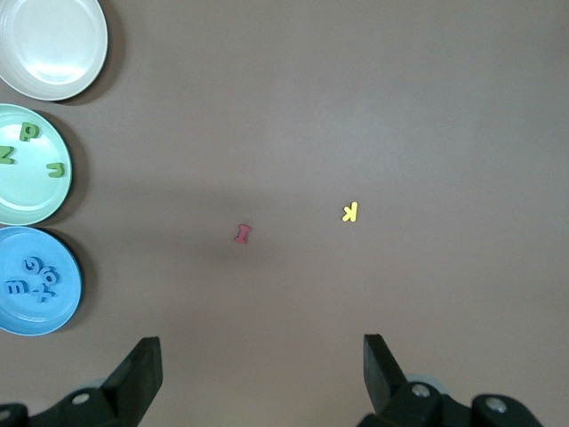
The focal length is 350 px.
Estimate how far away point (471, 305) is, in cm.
60.5
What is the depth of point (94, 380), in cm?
64.5
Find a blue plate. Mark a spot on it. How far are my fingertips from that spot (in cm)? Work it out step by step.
Where the fingertips would meet: pixel (263, 340), depth ≈ 16.4 cm
Blue plate: pixel (40, 275), depth ≈ 60.6 cm
Forward = object depth − fingertip depth = 60.6 − 16.4 = 44.2 cm
Right of the fingertips ≈ -42.7 cm
Down from the fingertips ≈ 4.8 cm
Straight-line distance = √(forward² + right² + down²) = √(44.2² + (-42.7)² + 4.8²) = 61.6 cm
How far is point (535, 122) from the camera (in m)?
0.557
